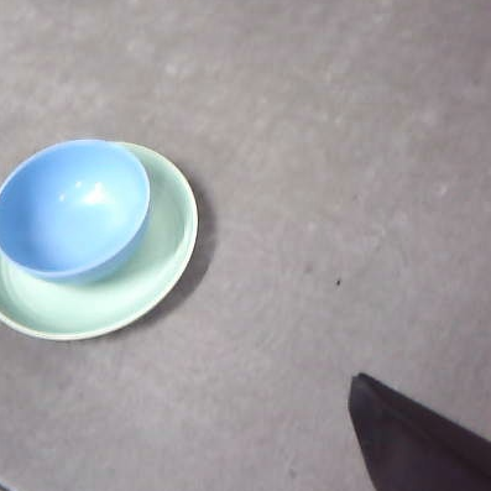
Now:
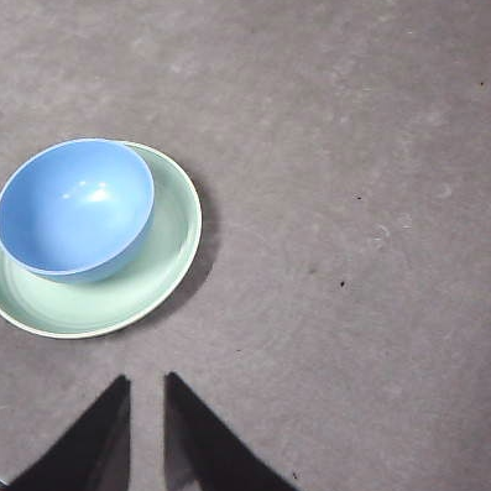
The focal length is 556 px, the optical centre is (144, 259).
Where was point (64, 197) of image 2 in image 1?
[61, 198]
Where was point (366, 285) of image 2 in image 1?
[362, 283]
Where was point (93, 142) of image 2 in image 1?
[89, 143]
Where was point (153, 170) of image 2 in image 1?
[149, 171]
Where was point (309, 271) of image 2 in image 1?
[305, 270]
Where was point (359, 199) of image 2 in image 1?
[355, 199]
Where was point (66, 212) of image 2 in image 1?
[62, 213]
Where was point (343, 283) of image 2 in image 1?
[339, 282]
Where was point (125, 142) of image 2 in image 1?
[121, 143]
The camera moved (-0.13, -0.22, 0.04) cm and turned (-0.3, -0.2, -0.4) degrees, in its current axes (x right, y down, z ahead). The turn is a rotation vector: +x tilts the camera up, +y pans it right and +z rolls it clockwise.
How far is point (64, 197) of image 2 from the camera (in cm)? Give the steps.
In image 1: (61, 198)
Lens distortion: small
Corrected for the turn = (61, 198) rotated by (0.3, 0.2, 0.4) degrees = (63, 195)
Disparity in y = 195 - 197 = -2 px, too small to triangulate
Depth by eye: about 49.7 cm
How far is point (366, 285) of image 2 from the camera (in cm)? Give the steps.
In image 1: (362, 283)
Lens distortion: small
Corrected for the turn = (362, 283) rotated by (0.3, 0.2, 0.4) degrees = (364, 282)
Disparity in y = 282 - 285 = -3 px, too small to triangulate
Depth by eye: about 42.3 cm
